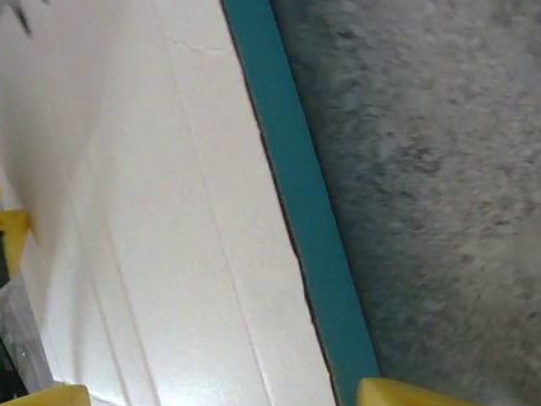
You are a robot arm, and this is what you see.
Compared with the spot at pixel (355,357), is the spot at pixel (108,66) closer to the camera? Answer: No
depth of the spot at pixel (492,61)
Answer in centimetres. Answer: 8.7 centimeters
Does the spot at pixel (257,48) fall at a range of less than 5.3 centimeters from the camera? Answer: No
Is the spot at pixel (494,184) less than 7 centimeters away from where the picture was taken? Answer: No
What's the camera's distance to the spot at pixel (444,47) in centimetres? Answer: 9.2 centimeters
